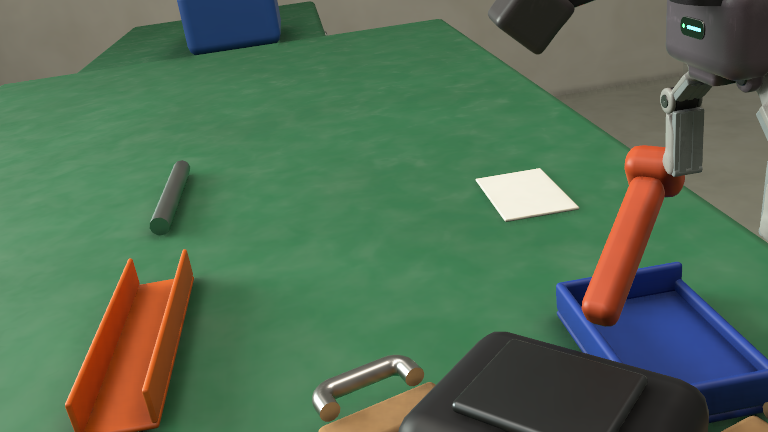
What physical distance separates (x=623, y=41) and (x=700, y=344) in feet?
12.520

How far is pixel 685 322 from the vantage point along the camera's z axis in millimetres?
472

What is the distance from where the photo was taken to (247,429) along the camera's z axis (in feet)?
1.435

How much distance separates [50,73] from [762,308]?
376.9cm

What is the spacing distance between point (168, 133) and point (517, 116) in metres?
0.515

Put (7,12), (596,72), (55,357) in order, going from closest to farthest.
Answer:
(55,357) < (7,12) < (596,72)

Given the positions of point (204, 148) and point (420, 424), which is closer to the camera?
point (420, 424)

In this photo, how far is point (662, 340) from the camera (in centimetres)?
45.8

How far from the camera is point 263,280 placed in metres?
0.612

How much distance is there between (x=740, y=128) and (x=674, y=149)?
125.81 inches

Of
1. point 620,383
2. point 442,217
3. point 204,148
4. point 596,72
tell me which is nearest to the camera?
point 620,383

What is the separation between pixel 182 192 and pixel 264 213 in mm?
144

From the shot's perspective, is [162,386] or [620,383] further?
[162,386]

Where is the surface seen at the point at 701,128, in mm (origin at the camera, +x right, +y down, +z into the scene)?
(158, -44, 360)

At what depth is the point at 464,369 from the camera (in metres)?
0.359

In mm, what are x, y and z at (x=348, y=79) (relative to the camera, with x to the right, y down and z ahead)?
(-62, -237, 1257)

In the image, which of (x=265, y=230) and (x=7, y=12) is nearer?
(x=265, y=230)

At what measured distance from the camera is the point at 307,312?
0.554m

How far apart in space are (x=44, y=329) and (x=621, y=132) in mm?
3122

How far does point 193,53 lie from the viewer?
1.927 m

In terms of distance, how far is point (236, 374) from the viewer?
1.612 ft

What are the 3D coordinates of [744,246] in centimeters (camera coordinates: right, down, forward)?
(28.0, 2.4, 56.2)

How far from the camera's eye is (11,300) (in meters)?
0.637
